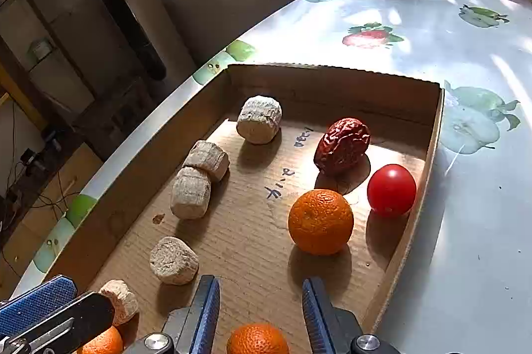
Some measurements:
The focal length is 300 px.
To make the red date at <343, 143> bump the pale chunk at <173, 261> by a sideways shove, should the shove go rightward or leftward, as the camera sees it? Leftward
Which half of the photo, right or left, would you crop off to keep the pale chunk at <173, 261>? Right
